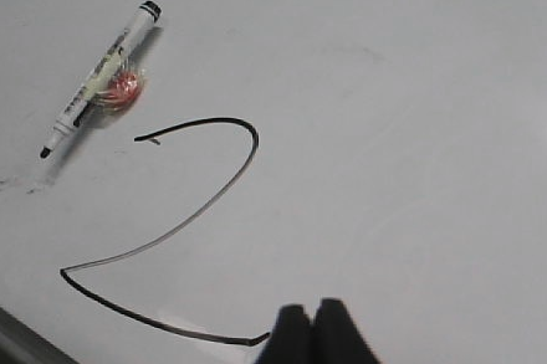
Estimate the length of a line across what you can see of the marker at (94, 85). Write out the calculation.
Actual size ≈ 13.6 cm
Endpoints: (42, 156), (155, 4)
Size in the image = √((155 − 42)² + (156 − 4)²) = 189 px
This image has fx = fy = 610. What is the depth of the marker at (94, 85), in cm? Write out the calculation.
Depth = focal length × actual size / size in the image = 610 × 13.6 / 189 = 43.9 cm
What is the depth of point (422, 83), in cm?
36.5
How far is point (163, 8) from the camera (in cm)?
47.0
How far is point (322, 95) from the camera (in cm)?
38.7
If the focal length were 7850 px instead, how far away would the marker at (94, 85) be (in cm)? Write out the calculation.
Depth = focal length × actual size / size in the image = 7850 × 13.6 / 189 = 564.9 cm
